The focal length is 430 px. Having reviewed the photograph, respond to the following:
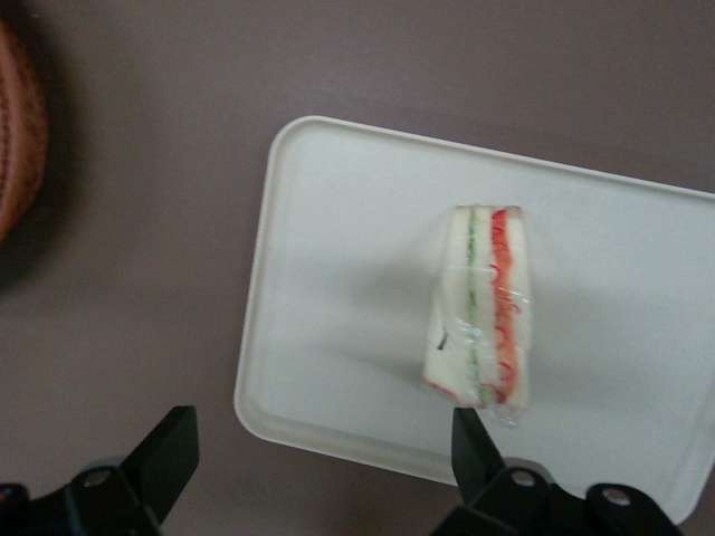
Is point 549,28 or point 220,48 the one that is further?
point 220,48

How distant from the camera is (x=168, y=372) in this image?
377mm

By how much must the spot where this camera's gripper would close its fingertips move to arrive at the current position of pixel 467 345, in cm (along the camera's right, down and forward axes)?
(8.2, -0.5, 11.9)

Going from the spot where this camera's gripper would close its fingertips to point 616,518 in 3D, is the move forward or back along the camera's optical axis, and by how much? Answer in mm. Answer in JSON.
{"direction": "back", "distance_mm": 75}

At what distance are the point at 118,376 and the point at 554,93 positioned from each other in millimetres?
421

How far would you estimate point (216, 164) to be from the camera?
13.26 inches

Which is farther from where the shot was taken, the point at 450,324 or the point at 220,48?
the point at 220,48

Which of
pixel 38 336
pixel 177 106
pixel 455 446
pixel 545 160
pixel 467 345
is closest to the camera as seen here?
pixel 455 446

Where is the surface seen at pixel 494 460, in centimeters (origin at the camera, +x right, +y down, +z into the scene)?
(3.5, 4.9, 11.4)

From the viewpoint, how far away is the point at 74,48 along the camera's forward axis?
1.080 feet

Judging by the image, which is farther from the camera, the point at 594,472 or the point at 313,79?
the point at 594,472

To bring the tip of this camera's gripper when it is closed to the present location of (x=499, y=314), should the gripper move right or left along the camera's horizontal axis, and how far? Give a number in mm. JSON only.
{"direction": "right", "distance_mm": 101}

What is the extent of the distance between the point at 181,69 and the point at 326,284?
19.6 cm

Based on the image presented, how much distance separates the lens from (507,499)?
9.6cm

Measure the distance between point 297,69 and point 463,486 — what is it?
29.4 cm

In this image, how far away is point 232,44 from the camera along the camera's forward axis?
1.044 feet

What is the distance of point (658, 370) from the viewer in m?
0.329

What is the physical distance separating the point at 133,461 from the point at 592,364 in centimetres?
32.6

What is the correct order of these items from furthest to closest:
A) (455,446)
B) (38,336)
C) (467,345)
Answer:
(38,336) > (467,345) > (455,446)

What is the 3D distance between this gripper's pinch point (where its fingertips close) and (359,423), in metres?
0.215

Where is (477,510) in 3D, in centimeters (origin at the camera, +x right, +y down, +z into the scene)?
(2.4, 4.8, 8.8)

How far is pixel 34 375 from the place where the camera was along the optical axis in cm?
39.3

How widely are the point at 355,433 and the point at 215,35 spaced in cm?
33.3

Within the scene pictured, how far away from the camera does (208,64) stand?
323mm

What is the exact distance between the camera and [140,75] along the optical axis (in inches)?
12.94

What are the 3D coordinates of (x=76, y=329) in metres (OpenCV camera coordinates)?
(-0.250, 0.049, 0.378)

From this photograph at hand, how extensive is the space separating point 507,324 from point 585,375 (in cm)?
11.3
